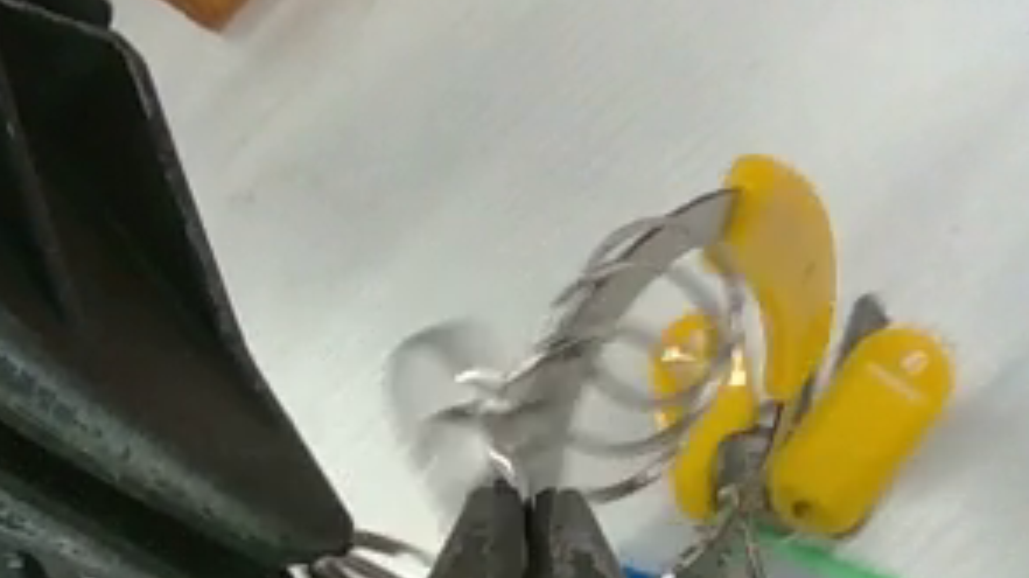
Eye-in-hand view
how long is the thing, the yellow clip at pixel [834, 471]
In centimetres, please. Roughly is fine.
My estimate is 5 centimetres.
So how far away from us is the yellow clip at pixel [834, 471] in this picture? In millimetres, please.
Roughly 281 millimetres from the viewpoint.
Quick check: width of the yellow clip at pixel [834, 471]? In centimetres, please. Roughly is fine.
I'd estimate 2 centimetres.
